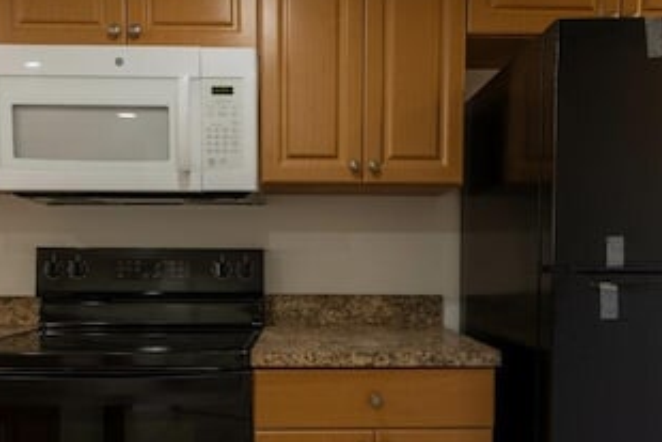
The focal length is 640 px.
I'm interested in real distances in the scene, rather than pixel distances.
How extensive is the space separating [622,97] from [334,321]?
1112 mm

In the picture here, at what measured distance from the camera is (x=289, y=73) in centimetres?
185

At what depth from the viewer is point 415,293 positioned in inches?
85.0

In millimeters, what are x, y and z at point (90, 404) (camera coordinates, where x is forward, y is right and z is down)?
(1474, -573, 439)

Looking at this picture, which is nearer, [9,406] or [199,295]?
[9,406]

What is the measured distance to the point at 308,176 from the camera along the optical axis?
185 cm

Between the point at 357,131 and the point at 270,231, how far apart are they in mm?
495

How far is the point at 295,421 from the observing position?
1.52 metres

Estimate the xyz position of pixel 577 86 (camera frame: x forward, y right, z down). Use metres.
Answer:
(1.40, 0.52, -0.28)

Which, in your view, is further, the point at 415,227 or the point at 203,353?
the point at 415,227

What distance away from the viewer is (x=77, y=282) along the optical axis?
2.02 metres

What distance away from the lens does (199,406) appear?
149 cm

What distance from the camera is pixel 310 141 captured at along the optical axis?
72.8 inches

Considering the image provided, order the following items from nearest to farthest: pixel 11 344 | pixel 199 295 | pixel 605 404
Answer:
pixel 605 404 < pixel 11 344 < pixel 199 295

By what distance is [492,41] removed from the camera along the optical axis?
1.97 meters

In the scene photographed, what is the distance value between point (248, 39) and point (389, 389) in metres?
1.04

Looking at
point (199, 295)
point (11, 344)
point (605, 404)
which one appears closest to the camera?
point (605, 404)

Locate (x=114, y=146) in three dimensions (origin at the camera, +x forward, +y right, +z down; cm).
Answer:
(174, -58, -19)

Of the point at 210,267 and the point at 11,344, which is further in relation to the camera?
the point at 210,267

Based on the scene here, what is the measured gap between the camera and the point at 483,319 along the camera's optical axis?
1.85m

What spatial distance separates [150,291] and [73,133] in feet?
1.81

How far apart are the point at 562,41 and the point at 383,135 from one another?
583 millimetres

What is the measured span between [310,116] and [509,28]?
0.61m
